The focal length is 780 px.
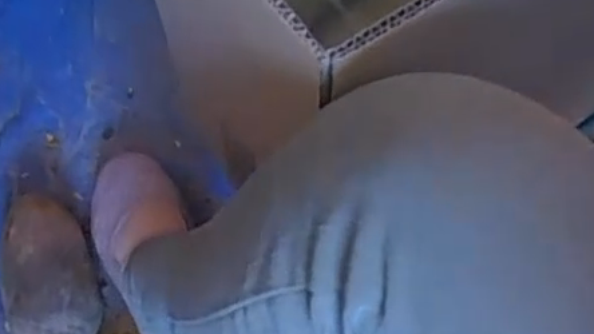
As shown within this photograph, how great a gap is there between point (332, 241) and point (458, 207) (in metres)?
0.04

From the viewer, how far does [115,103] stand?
747 mm

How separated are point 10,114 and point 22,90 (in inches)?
1.08

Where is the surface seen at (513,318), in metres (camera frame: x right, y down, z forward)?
(0.065, 0.046, 0.238)

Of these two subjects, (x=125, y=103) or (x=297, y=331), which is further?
(x=125, y=103)

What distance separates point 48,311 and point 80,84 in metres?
0.24

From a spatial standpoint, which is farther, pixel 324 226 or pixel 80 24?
pixel 80 24

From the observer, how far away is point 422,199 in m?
0.24

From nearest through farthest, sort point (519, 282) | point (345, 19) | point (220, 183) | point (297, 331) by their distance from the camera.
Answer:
point (519, 282), point (297, 331), point (345, 19), point (220, 183)

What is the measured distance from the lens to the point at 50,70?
2.473 ft

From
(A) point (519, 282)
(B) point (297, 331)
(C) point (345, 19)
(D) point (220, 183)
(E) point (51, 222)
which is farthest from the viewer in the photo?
(D) point (220, 183)

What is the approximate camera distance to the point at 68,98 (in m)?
0.75

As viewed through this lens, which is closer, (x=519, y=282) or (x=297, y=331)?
(x=519, y=282)

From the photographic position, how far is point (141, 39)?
2.523ft

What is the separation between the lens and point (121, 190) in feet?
2.22

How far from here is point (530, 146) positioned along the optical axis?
24.6 centimetres

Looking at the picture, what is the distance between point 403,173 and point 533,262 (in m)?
0.05

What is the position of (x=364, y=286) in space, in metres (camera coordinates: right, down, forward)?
(0.022, 0.039, 0.255)

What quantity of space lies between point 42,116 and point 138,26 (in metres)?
0.13

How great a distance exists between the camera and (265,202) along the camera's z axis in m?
0.31

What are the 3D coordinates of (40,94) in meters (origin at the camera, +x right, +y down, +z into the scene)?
(-0.247, -0.070, 0.744)

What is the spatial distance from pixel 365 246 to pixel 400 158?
0.099 feet

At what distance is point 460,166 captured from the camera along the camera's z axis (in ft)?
0.79
